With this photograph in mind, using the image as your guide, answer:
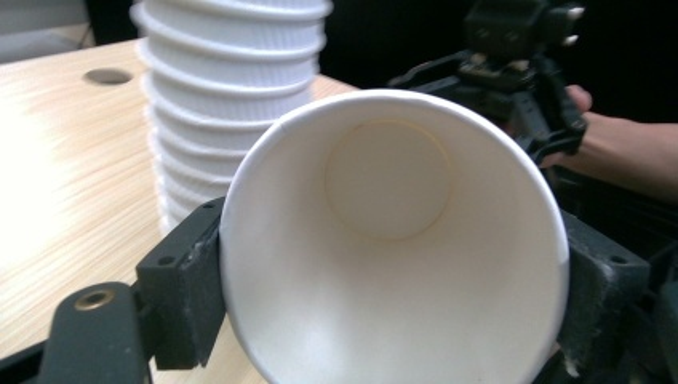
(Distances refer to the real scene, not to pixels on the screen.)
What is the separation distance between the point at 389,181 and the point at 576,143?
0.432 ft

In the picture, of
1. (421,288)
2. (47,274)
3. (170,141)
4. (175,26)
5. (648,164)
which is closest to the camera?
(421,288)

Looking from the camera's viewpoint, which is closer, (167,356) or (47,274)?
(167,356)

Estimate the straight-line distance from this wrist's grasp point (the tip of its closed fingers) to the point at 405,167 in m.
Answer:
0.031

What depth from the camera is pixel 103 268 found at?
23.0 cm

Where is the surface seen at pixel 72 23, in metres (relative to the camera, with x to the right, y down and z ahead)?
(-1.238, -0.786, 1.599)

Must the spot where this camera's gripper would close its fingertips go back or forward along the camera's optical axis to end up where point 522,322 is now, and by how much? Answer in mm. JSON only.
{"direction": "back", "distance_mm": 41}

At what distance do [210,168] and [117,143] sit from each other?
23.8cm

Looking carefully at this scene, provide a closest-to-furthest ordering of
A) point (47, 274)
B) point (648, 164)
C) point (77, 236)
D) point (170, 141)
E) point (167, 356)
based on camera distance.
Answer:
point (167, 356) < point (170, 141) < point (47, 274) < point (77, 236) < point (648, 164)

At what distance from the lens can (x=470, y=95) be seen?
0.789 ft

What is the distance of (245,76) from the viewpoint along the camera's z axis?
0.138 meters

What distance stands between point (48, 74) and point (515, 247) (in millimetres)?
523

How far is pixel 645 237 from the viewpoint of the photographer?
38.9 cm

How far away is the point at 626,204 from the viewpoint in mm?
388

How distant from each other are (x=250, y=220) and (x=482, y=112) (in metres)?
0.213

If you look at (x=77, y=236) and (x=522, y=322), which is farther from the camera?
(x=77, y=236)

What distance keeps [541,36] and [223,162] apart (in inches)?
8.15

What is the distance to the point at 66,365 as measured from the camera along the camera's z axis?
47 mm

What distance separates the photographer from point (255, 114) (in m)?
0.147

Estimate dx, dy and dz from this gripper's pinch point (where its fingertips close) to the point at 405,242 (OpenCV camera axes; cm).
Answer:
(1.7, 1.3, 2.9)

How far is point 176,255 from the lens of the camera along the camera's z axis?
6.4 cm

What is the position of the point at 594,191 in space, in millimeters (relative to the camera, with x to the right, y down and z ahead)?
(290, -1, 393)

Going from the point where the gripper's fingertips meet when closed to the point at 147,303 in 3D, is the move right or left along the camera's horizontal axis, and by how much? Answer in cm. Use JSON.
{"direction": "left", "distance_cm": 4.4}

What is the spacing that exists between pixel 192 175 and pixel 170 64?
4.8cm

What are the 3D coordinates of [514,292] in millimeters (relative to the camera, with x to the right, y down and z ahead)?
(39, 22, 77)

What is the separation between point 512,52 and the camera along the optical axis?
0.224m

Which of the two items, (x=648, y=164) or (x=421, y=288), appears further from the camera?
(x=648, y=164)
